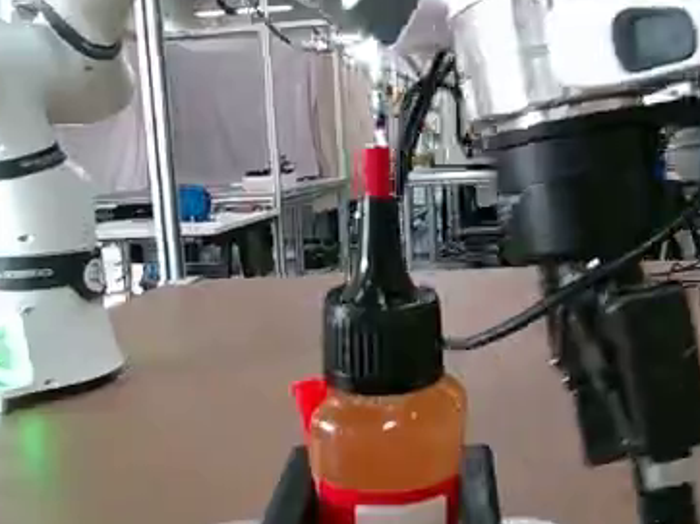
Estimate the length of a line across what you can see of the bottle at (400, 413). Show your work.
Real size ≈ 2.5 cm
Opposite edges: (315, 408), (464, 417)
Apparent size = sqrt((464 - 315)^2 + (417 - 408)^2) = 149 px
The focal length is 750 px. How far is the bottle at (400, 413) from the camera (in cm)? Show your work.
Depth = focal length * real size / apparent size = 750 * 2.5 / 149 = 12.6 cm
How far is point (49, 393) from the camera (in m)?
0.807
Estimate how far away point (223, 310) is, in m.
1.177
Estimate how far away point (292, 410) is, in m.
0.712
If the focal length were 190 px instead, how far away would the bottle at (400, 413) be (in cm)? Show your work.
Depth = focal length * real size / apparent size = 190 * 2.5 / 149 = 3.2 cm
